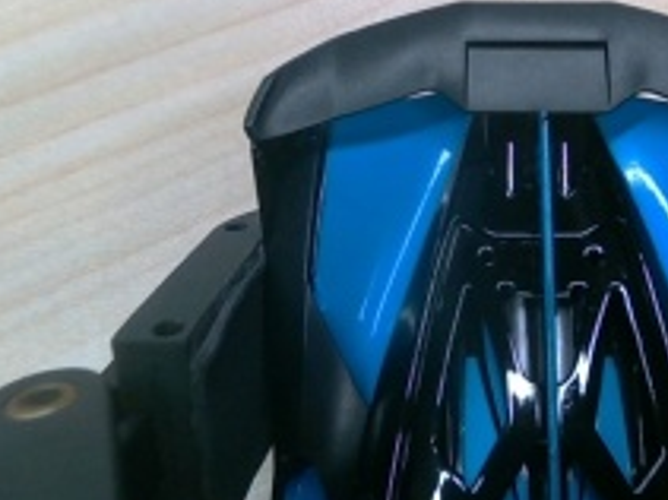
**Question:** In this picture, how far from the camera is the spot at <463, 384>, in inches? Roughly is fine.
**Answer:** around 3 inches

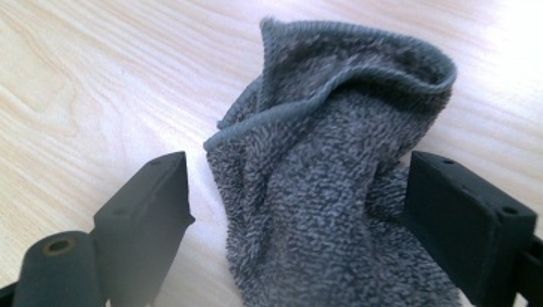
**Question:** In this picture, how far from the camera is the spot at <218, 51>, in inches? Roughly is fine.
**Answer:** around 8 inches

